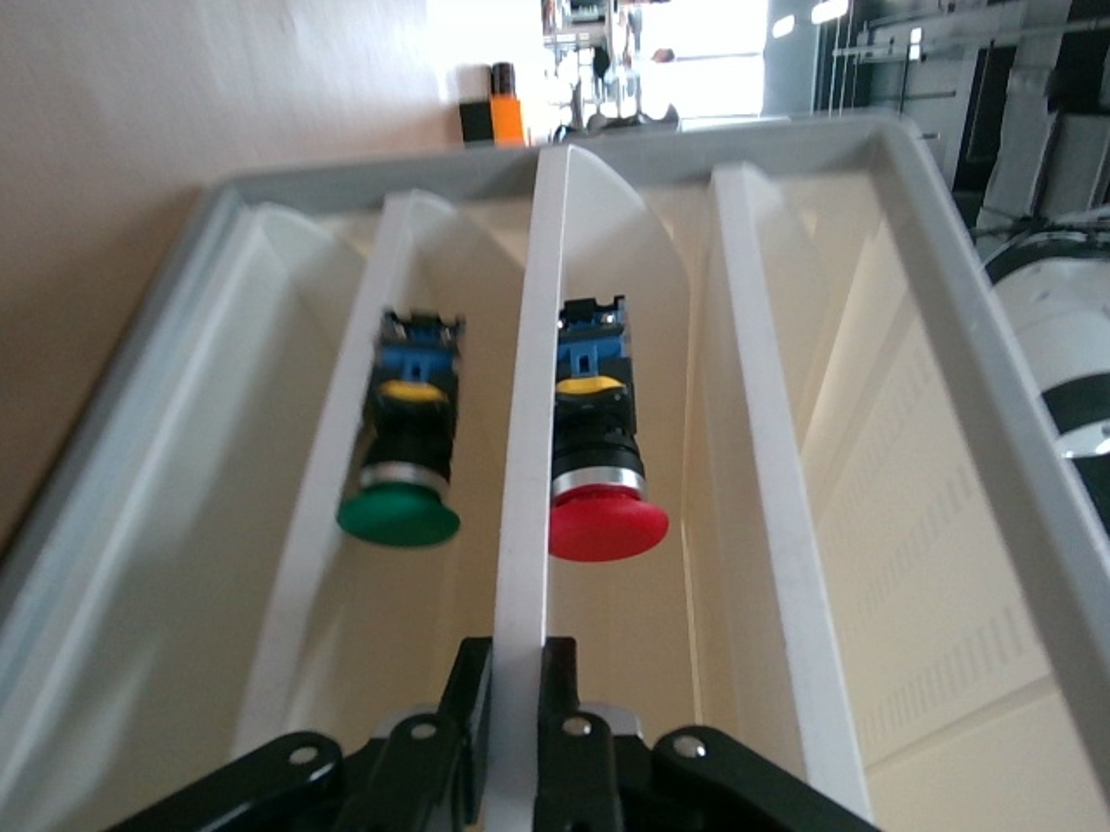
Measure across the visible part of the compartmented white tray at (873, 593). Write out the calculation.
True size ≈ 28.9 cm
Edges: (56, 474), (1070, 474)
Size in the image = 1070 - 56 = 1014 px
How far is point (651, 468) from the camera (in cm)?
34.9
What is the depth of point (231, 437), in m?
0.259
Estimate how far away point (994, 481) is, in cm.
18.4
